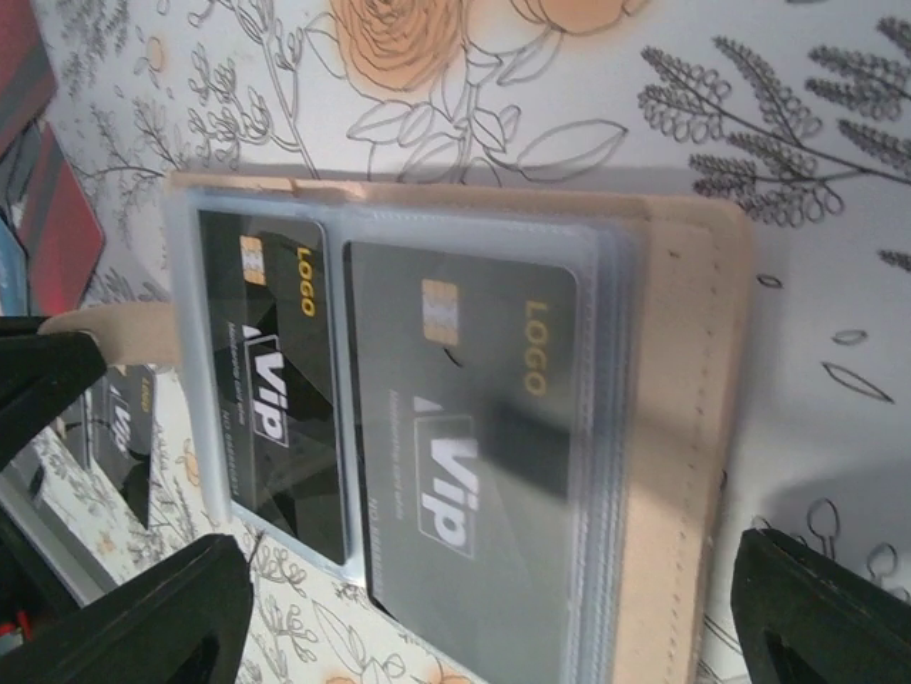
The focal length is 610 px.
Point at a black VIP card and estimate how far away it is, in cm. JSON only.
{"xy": [266, 278], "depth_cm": 14.5}
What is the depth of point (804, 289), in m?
0.083
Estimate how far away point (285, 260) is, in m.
0.139
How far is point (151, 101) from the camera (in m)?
0.177
